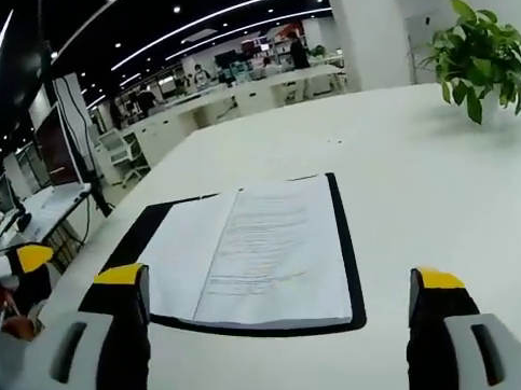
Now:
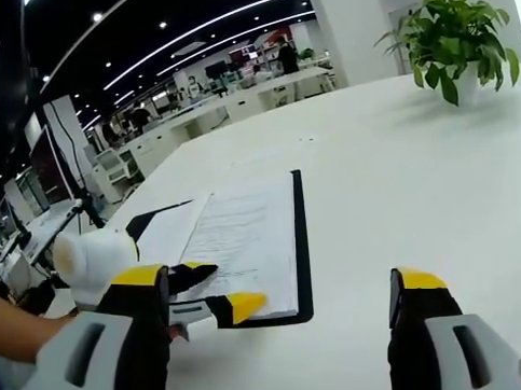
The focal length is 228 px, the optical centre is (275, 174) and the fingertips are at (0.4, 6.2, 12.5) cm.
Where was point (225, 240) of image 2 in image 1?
[264, 242]
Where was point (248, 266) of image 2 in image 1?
[294, 271]
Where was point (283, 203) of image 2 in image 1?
[322, 206]
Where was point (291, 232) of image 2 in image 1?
[336, 237]
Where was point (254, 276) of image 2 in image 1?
[301, 281]
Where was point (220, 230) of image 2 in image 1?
[256, 230]
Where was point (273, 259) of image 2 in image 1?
[320, 264]
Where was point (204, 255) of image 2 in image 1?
[241, 257]
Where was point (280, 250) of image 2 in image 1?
[327, 256]
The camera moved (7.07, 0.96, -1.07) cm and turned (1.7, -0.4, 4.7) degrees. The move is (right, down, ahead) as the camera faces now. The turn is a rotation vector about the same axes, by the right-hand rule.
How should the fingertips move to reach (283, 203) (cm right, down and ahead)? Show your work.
Match in image 1: (322, 206)
Lens distortion: small
Corrected for the turn = (322, 206) rotated by (-1.7, 0.4, -4.7) degrees = (327, 209)
Disparity in x = 327 - 283 = 44 px
Pixels from centre = 327 - 275 = 52 px
Depth = (focal length × move right - pixels from centre × move ahead) / disparity = (228 × 7.07 - 52 × (-1.07)) / 44 = (1611.96 - (-55.64)) / 44 = 1667.6 / 44 = 37.9 cm
Right of the camera = (x - centre x) × depth / focal length = (283 - 275) × 37.9 / 228 = 1.3 cm
Down from the camera = (y - centre y) × depth / focal length = (203 - 174) × 37.9 / 228 = 4.8 cm
Offset = (right, down, depth) - fingertips = (1.3, 4.8, 37.9) - (0.4, 6.2, 12.5) = (0.9, -1.4, 25.4) cm
Would the fingertips close on that exact spot? no
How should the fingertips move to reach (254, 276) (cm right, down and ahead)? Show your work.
Match in image 1: (301, 281)
Lens distortion: too large to triangulate
Depth by eye ≈ 25.2 cm
Right of the camera ≈ -2.5 cm
Down from the camera ≈ 12.2 cm
Offset = (right, down, depth) - fingertips = (-2.5, 12.2, 25.2) - (0.4, 6.2, 12.5) = (-2.9, 6.0, 12.7) cm
Would the fingertips close on that exact spot? no
